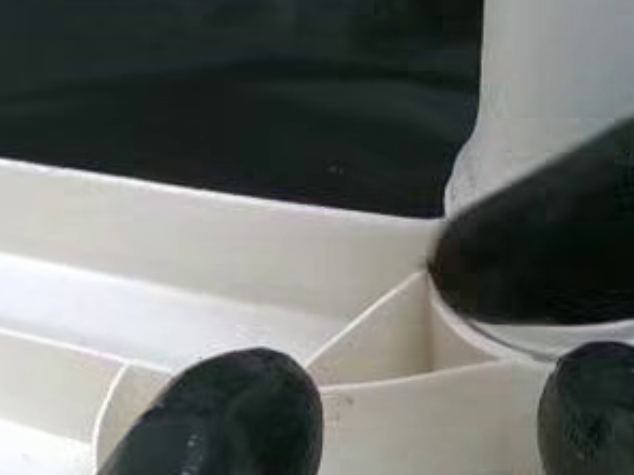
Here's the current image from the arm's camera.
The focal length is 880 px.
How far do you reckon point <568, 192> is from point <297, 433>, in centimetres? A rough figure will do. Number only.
4

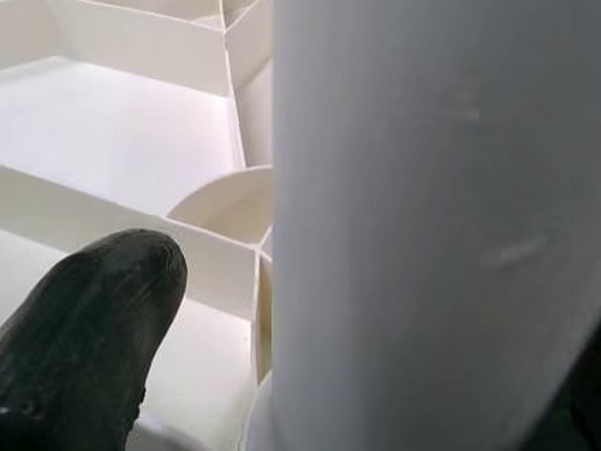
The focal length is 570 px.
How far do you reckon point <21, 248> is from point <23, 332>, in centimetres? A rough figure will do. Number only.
12

